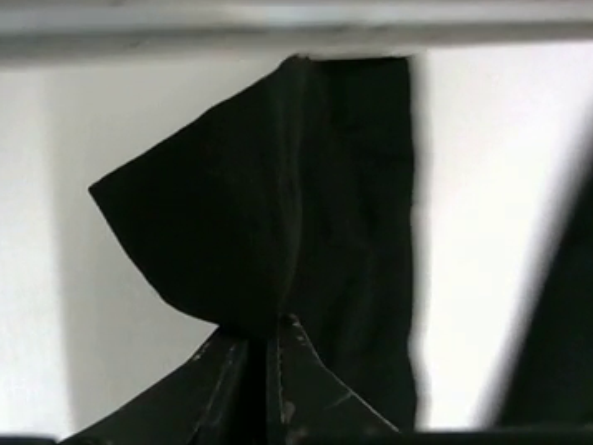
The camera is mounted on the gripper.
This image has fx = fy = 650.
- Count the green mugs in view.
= None, there are no green mugs
- What's the distance from my viewpoint to the spot seen at x=259, y=213 (cm)?
= 16.3
- Report the depth value at the surface at x=296, y=29. Use cm.
= 30.0
- distance camera the surface at x=580, y=50
Use cm.
= 32.4
- Please give distance of the surface at x=377, y=44 from the spot seen at x=259, y=213. Use cm.
= 16.5
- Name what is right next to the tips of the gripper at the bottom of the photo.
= A piece of black fabric
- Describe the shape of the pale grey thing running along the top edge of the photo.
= It is a long, straight, narrow bar.
